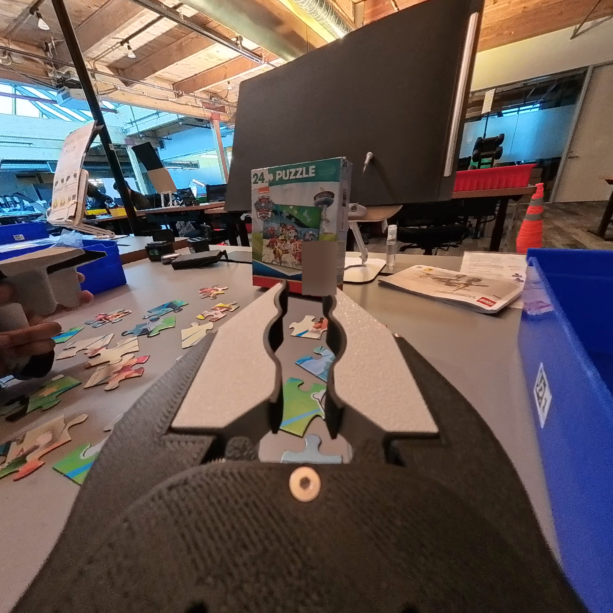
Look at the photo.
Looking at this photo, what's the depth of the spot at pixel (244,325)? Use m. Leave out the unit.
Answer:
0.098
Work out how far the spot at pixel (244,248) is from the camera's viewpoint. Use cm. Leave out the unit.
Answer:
88.5
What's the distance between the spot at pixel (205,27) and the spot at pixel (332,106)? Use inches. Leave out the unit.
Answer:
208.6
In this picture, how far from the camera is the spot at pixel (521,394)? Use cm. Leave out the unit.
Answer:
22.6
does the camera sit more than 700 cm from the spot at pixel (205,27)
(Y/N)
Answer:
N
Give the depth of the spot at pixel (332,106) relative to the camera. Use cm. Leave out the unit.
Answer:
45.4
